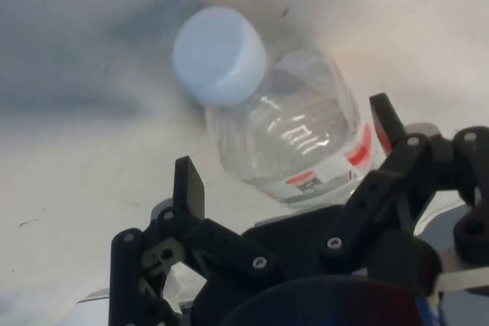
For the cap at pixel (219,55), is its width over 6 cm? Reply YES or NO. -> NO
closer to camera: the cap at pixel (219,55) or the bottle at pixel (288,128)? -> The closer one is the cap.
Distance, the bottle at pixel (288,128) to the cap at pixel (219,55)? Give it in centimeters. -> Close to 4.8 cm.
